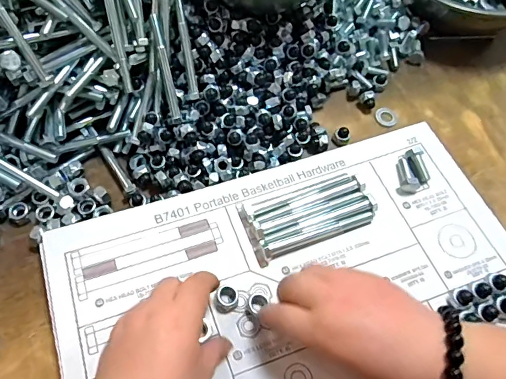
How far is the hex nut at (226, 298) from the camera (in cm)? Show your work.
Edges: (226, 285), (225, 313)
Actual size ≈ 2.2 cm
Size in pixels = sqrt((226 - 225)^2 + (313 - 285)^2) = 28 px
Focal length ≈ 440 px
Distance from the camera = focal length * actual size / size in pixels = 440 * 2.2 / 28 = 34.6 cm
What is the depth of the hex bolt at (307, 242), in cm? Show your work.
Edges: (257, 259), (372, 219)
Actual size ≈ 10.3 cm
Size in pixels = sqrt((372 - 257)^2 + (259 - 219)^2) = 122 px
Distance from the camera = focal length * actual size / size in pixels = 440 * 10.3 / 122 = 37.1 cm
